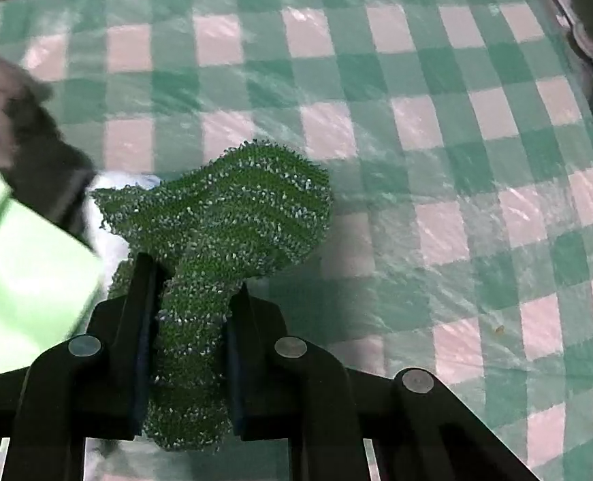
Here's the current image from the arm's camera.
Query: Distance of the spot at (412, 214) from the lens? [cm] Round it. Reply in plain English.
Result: The spot at (412, 214) has a depth from the camera of 24cm.
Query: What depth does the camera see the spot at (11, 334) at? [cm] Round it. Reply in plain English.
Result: From the lens, the spot at (11, 334) is about 17cm away.
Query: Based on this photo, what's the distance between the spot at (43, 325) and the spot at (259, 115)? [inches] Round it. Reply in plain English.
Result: From the spot at (43, 325) to the spot at (259, 115) it is 7in.
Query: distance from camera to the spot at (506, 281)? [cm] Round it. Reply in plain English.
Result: The spot at (506, 281) sits 23cm from the camera.
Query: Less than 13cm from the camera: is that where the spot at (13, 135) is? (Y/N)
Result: N
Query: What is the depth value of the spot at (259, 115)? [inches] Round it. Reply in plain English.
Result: From where the picture was taken, the spot at (259, 115) is about 10in away.
